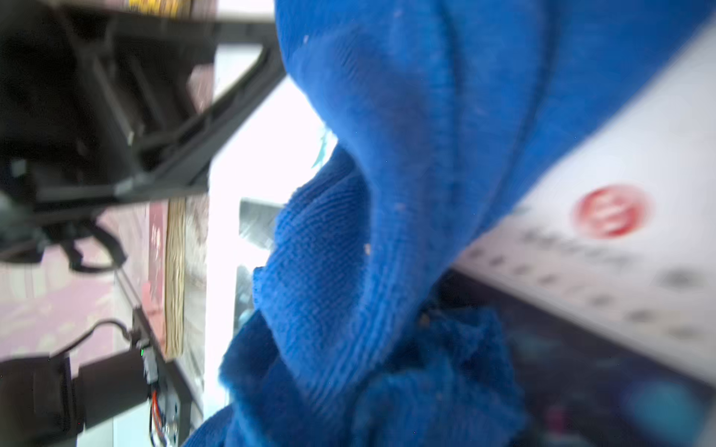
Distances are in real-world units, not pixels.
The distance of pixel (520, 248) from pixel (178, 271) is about 286 millimeters.
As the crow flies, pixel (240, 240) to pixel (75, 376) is 308 millimeters.
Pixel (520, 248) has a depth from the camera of 68 millimeters.
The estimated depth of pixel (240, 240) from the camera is 148 millimeters.
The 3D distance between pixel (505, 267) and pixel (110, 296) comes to 684 millimeters.
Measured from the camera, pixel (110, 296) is 490 millimeters away.
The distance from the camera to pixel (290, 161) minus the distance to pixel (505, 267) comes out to 43 millimeters.
